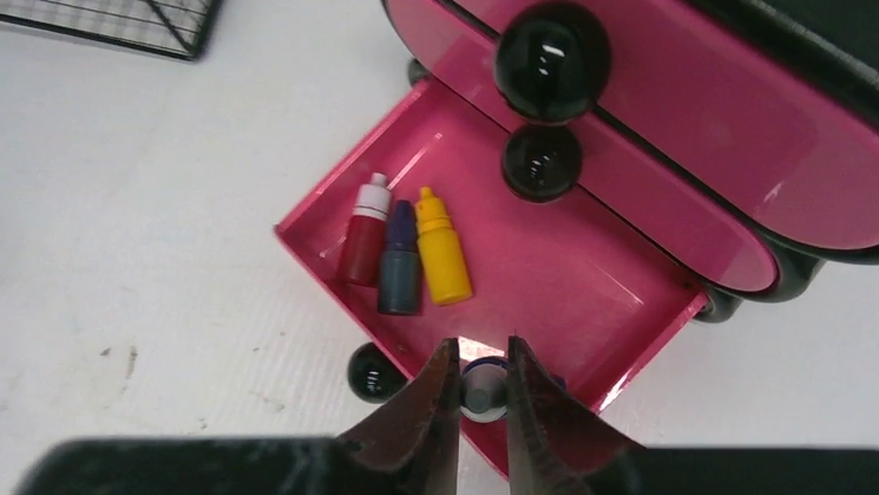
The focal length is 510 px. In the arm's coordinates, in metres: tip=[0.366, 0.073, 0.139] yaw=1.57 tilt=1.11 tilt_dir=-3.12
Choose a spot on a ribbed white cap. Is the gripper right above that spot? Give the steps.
Ribbed white cap: pixel (372, 207)
Where the gripper would land: (502, 374)
Gap right in the image ~ -0.064 m
Gap up in the image ~ 0.083 m
Image right, in the arm's axes = (cos(yaw), sin(yaw)) = (cos(1.57), sin(1.57)) = (0.001, 1.000)
Image up, in the arm's axes = (-sin(yaw), cos(yaw)) = (-1.000, 0.001)
Move = gap right * image right + gap up * image up = -0.064 * (0.001, 1.000) + 0.083 * (-1.000, 0.001) = (-0.083, -0.064) m
Goal = tip + move = (0.366, 0.073) + (-0.083, -0.064) = (0.283, 0.009) m
Length of the move = sqrt((-0.083)**2 + (-0.064)**2) = 0.105 m
Lined up (within 0.02 m)? 0.105 >= 0.02, so no
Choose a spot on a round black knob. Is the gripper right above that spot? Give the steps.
Round black knob: pixel (552, 56)
Where the gripper would land: (502, 374)
Gap right in the image ~ 0.020 m
Gap up in the image ~ 0.065 m
Image right, in the arm's axes = (cos(yaw), sin(yaw)) = (cos(1.57), sin(1.57)) = (0.001, 1.000)
Image up, in the arm's axes = (-sin(yaw), cos(yaw)) = (-1.000, 0.001)
Move = gap right * image right + gap up * image up = 0.020 * (0.001, 1.000) + 0.065 * (-1.000, 0.001) = (-0.065, 0.020) m
Goal = tip + move = (0.366, 0.073) + (-0.065, 0.020) = (0.301, 0.093) m
Length of the move = sqrt((-0.065)**2 + 0.020**2) = 0.068 m
Lined up (within 0.02 m)? 0.068 >= 0.02, so no
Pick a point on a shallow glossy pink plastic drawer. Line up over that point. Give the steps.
Shallow glossy pink plastic drawer: pixel (581, 288)
Where the gripper would land: (502, 374)
Gap right in the image ~ 0.042 m
Gap up in the image ~ 0.042 m
Image right, in the arm's axes = (cos(yaw), sin(yaw)) = (cos(1.57), sin(1.57)) = (0.001, 1.000)
Image up, in the arm's axes = (-sin(yaw), cos(yaw)) = (-1.000, 0.001)
Move = gap right * image right + gap up * image up = 0.042 * (0.001, 1.000) + 0.042 * (-1.000, 0.001) = (-0.042, 0.042) m
Goal = tip + move = (0.366, 0.073) + (-0.042, 0.042) = (0.324, 0.115) m
Length of the move = sqrt((-0.042)**2 + 0.042**2) = 0.059 m
Lined up before the move (within 0.02 m)? 0.059 >= 0.02, so no
